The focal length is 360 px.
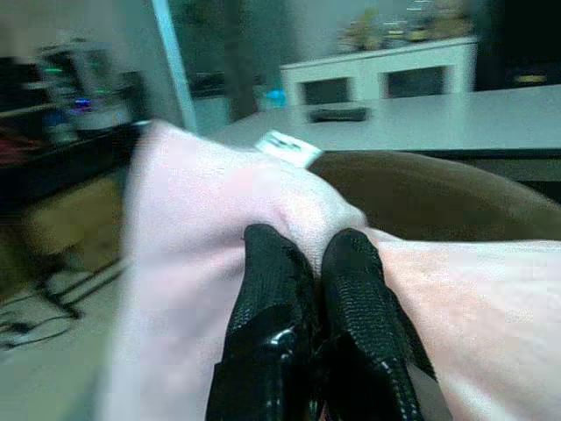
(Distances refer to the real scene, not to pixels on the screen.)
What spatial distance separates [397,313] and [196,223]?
73 mm

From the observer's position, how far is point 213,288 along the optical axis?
0.114 metres

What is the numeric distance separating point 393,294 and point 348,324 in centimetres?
1.4

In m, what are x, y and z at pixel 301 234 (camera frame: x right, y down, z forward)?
(0.005, 0.007, 0.087)

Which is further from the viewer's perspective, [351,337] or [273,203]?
[273,203]

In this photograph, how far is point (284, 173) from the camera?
11.2 cm

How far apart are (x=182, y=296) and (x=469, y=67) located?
1.262 m

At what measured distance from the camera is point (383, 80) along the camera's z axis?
4.057 feet

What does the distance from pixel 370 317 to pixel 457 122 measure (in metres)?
0.936

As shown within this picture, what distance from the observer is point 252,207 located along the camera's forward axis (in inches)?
4.09

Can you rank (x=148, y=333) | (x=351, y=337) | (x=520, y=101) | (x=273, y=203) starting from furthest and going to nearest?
1. (x=520, y=101)
2. (x=148, y=333)
3. (x=273, y=203)
4. (x=351, y=337)

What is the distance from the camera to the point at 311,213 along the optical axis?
3.60 inches

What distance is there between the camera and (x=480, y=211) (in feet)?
1.753

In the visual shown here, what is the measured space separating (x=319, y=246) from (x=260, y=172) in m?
0.039

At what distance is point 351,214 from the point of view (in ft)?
0.326

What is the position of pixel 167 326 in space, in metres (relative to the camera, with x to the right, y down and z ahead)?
(-0.039, 0.041, 0.123)

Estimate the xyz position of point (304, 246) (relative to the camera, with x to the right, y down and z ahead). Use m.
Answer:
(0.006, 0.009, 0.084)

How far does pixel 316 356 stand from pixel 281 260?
0.81 inches

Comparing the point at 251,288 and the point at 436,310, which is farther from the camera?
the point at 436,310

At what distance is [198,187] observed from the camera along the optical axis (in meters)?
0.122

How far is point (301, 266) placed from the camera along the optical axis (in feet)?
0.248

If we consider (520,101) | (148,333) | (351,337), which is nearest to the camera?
(351,337)

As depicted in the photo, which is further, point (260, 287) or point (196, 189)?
point (196, 189)
